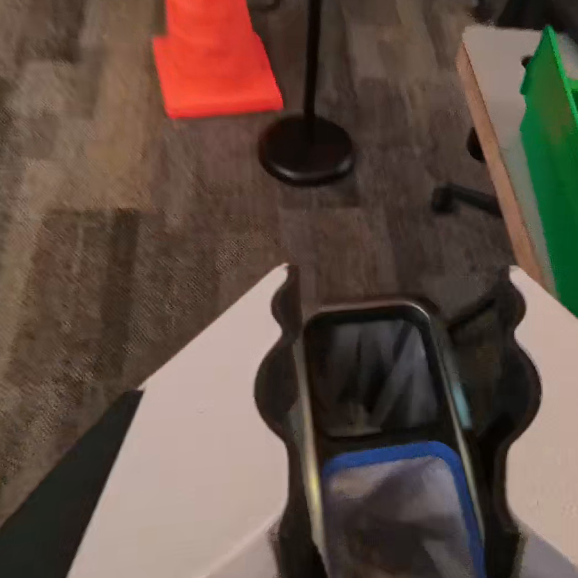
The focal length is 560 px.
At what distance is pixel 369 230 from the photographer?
1339 mm

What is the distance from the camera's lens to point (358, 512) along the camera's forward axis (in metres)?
0.699

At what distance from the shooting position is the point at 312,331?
760mm

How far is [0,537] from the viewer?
0.254ft

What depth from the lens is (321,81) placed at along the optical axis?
1.650 m

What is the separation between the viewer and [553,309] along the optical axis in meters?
0.105

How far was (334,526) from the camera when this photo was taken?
63.8cm

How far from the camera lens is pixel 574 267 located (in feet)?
1.221

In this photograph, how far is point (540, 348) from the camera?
0.312ft
